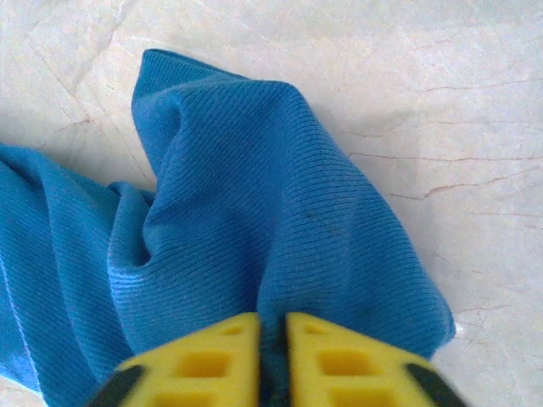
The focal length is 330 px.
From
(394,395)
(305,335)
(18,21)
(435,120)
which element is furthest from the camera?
(18,21)

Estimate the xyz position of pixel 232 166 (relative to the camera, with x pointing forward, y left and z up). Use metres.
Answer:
(0.118, 0.013, 0.013)

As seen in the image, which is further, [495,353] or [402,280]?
[495,353]

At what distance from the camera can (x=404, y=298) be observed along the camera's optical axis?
107 mm

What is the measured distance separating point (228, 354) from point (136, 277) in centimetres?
5.2

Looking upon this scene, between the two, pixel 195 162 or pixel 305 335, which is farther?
pixel 195 162

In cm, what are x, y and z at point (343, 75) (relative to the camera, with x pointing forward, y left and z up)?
(13.5, -3.1, 5.3)

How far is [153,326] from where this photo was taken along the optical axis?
0.109 metres

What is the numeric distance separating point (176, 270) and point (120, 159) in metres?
0.094

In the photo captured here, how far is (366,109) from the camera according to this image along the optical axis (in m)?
0.135

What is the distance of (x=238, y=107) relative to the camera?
0.372ft

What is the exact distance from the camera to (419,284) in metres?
0.108

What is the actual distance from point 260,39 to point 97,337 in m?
0.139

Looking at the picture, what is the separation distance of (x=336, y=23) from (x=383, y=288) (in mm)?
103

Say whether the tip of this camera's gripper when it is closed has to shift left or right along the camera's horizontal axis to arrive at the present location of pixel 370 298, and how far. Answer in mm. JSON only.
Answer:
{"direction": "right", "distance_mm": 32}

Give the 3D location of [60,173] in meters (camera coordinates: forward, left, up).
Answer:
(0.156, 0.098, 0.015)

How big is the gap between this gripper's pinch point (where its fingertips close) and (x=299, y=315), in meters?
0.012

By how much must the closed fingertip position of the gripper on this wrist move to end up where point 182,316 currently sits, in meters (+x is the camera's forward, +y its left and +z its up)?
(0.015, 0.029, -0.001)

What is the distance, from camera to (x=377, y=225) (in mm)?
114

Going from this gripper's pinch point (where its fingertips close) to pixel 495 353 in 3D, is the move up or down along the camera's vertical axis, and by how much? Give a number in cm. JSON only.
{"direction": "down", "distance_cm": 2.6}

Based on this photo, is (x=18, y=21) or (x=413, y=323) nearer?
(x=413, y=323)

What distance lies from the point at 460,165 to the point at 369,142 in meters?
0.035

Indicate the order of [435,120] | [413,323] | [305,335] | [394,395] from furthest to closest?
[435,120]
[413,323]
[305,335]
[394,395]

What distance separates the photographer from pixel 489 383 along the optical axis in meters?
0.139

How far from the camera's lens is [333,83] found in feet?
0.447

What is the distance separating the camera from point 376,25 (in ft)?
0.419

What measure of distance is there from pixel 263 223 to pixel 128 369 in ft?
0.218
